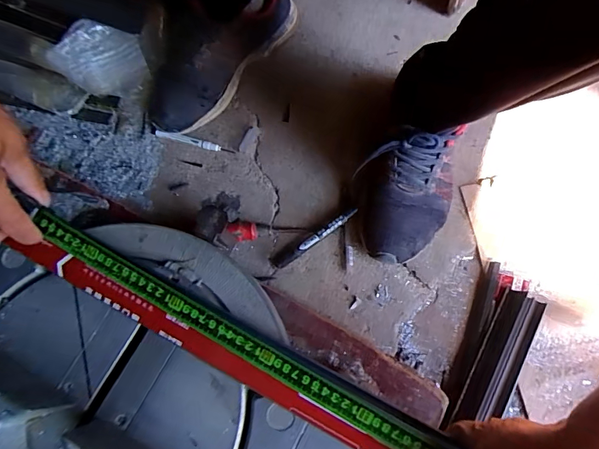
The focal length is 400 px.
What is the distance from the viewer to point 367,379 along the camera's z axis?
445mm

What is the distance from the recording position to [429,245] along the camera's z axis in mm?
518

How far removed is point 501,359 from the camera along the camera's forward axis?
0.45m

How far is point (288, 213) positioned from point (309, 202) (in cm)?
3.4

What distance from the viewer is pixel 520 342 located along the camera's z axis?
44.9cm

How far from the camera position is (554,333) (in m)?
0.48

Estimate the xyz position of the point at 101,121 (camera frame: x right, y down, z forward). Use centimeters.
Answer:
(-29.8, -15.5, 61.9)

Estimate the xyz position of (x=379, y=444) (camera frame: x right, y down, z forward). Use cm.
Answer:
(7.1, 19.5, 34.4)

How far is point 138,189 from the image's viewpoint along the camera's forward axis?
578mm

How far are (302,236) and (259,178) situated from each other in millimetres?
112

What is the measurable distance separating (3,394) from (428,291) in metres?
0.45

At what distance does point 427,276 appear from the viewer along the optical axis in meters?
0.51

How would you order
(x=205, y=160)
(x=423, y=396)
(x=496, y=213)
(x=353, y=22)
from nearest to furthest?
(x=423, y=396) → (x=496, y=213) → (x=205, y=160) → (x=353, y=22)

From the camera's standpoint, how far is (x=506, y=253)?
511 mm

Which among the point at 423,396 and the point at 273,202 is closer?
the point at 423,396

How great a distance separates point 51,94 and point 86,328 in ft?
1.31

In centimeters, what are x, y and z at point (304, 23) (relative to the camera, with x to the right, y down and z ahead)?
(0.8, -32.7, 66.4)

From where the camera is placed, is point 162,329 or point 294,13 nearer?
point 162,329

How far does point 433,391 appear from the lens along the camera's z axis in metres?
0.43

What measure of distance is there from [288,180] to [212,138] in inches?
5.20

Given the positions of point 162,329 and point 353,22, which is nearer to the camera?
point 162,329

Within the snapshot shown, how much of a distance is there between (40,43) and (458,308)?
661 mm

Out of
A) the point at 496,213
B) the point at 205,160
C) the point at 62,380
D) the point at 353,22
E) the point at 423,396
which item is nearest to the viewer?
the point at 62,380
